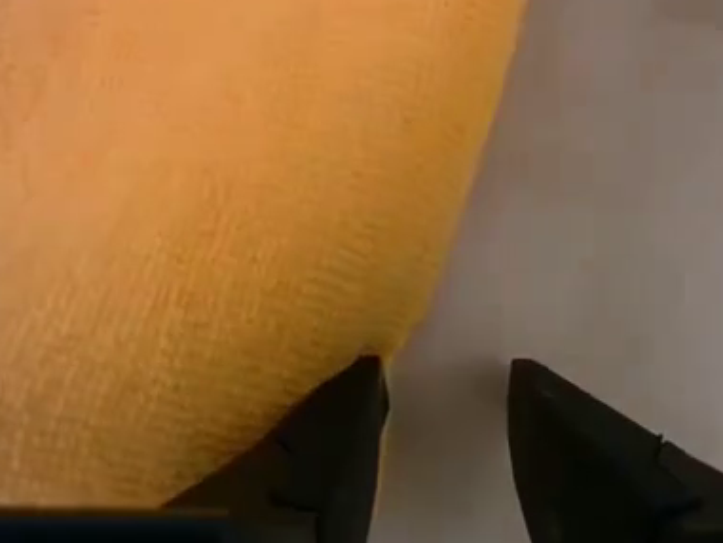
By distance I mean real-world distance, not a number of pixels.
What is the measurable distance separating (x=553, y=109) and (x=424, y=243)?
0.105ft

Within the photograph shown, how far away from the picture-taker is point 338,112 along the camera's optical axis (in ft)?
0.350

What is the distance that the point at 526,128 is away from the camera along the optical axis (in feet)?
0.343

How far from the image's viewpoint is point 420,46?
0.107 meters

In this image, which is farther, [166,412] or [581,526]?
[166,412]

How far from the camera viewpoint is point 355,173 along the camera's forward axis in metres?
0.105

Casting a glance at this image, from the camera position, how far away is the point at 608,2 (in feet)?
0.345

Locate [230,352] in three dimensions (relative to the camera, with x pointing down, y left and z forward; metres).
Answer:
(0.013, 0.021, 0.101)

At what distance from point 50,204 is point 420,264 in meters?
0.064

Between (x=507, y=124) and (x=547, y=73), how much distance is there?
11 mm

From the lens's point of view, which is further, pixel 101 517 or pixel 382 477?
pixel 382 477

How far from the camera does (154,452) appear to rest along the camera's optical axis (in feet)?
0.330

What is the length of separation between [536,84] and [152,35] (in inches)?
2.68

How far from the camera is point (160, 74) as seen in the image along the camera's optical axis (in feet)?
0.362

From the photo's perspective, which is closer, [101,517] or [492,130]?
[101,517]

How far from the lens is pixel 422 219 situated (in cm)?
10.4

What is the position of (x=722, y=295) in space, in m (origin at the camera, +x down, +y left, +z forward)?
(0.004, -0.060, 0.098)

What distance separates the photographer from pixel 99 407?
0.330ft

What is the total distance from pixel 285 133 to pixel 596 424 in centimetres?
6.8

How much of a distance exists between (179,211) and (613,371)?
7.7 centimetres

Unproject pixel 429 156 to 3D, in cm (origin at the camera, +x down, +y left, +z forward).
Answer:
(-2.0, -1.2, 10.5)

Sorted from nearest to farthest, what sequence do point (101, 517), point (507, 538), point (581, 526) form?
point (101, 517) → point (581, 526) → point (507, 538)

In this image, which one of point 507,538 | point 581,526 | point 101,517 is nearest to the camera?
point 101,517
